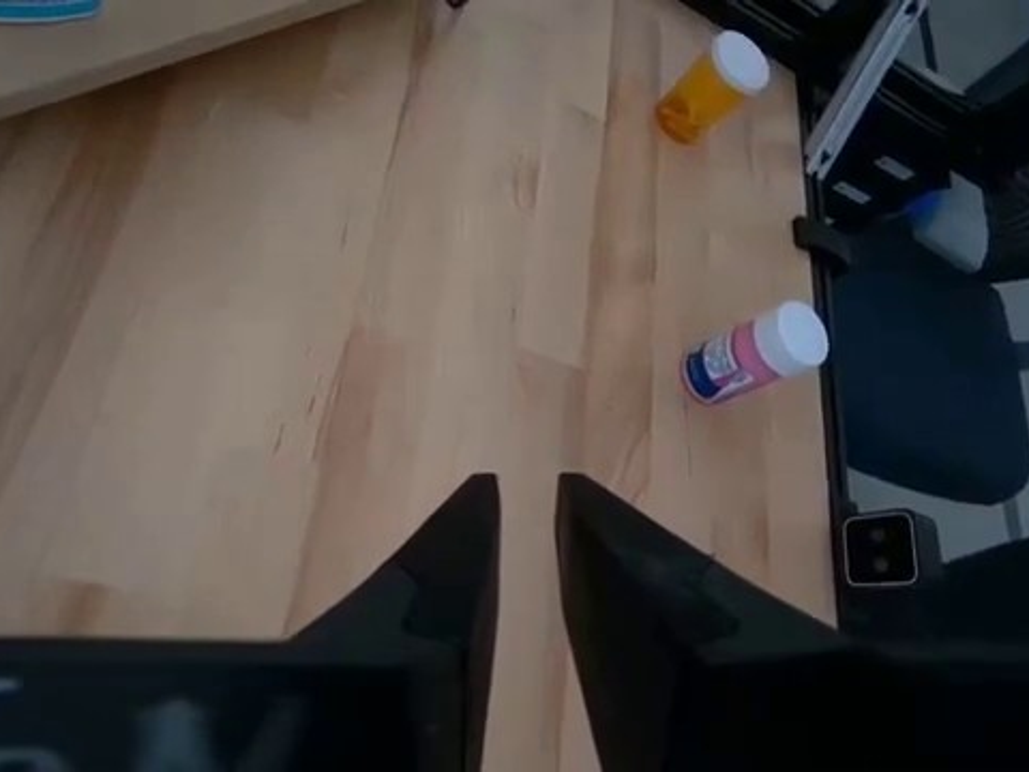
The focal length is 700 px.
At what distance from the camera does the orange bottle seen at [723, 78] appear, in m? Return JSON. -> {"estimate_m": 0.452}
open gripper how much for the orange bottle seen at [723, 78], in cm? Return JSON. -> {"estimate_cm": 3.9}
